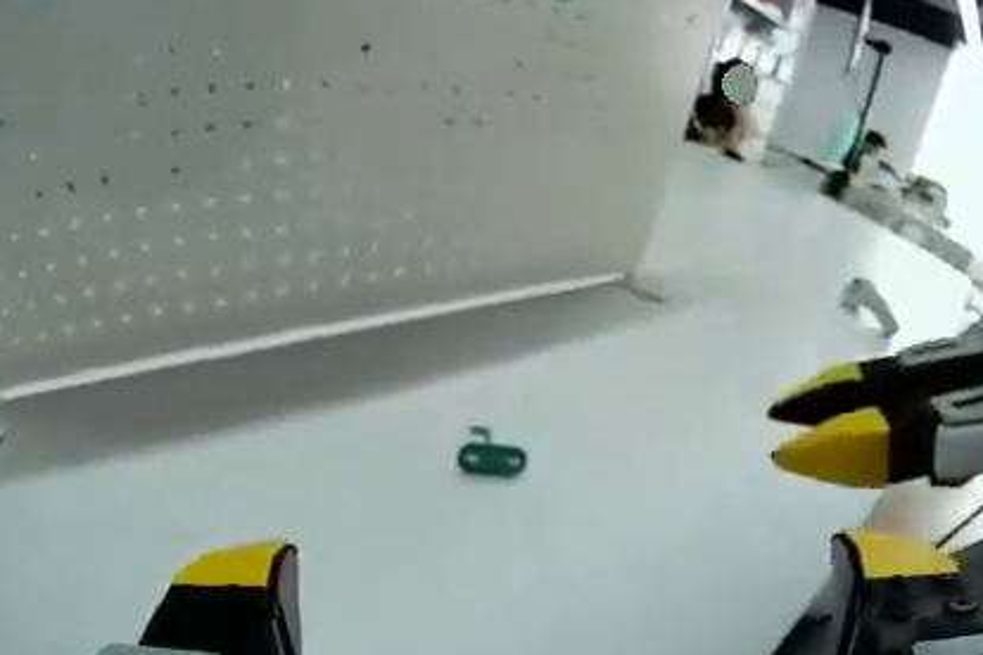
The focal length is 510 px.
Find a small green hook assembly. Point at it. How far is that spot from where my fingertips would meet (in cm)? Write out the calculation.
Where the fingertips would meet: at (548, 504), depth ≈ 12.4 cm
Small green hook assembly: at (480, 459), depth ≈ 30.7 cm
Ahead = object depth − fingertip depth = 30.7 − 12.4 = 18.3 cm
Right of the fingertips ≈ -4.7 cm
Down from the fingertips ≈ 4.4 cm
Straight-line distance = √(ahead² + right² + down²) = √(18.3² + (-4.7)² + 4.4²) = 19.4 cm
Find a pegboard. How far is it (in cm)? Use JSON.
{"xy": [222, 119], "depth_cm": 25.1}
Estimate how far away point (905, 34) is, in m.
3.802
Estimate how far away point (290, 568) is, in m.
0.092
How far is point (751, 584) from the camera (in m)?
0.272
